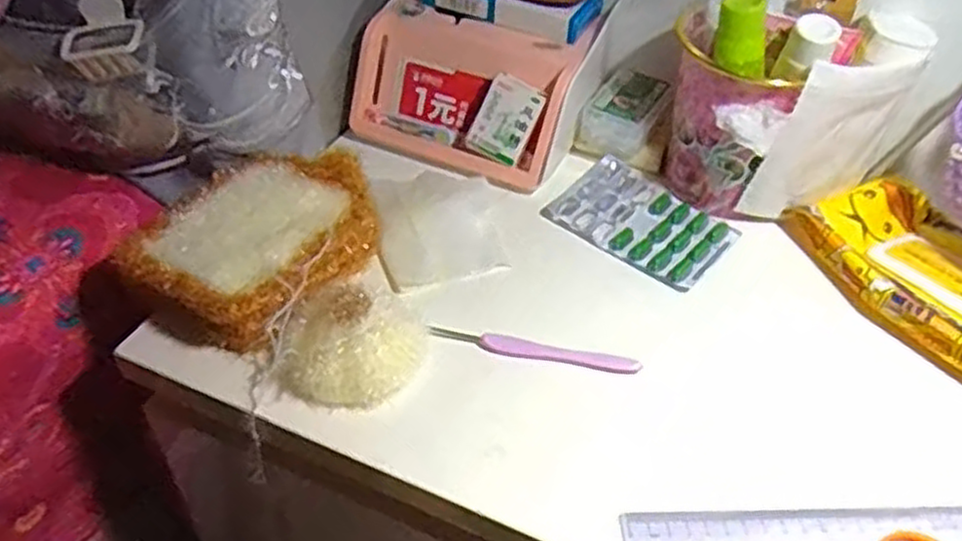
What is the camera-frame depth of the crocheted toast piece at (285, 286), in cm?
49.2
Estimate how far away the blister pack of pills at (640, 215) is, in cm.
56.1
